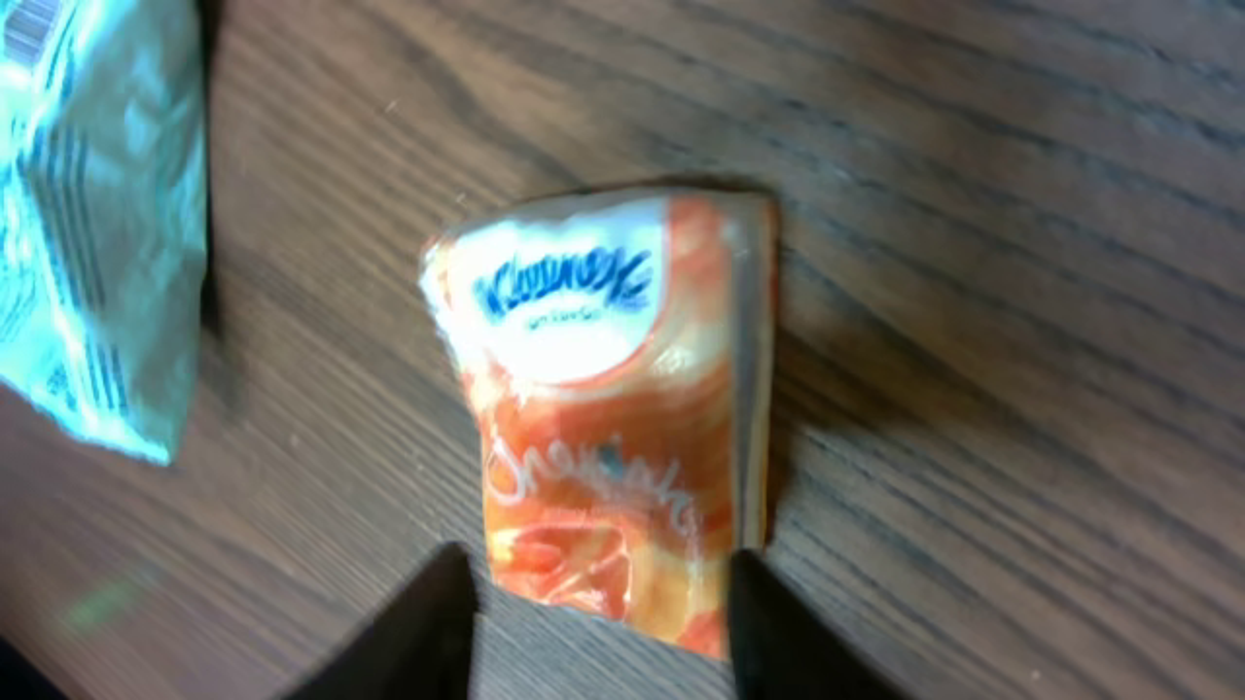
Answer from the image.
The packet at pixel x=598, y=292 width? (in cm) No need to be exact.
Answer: Roughly 5 centimeters.
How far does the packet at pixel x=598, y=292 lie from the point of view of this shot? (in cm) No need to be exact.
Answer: Roughly 9 centimeters.
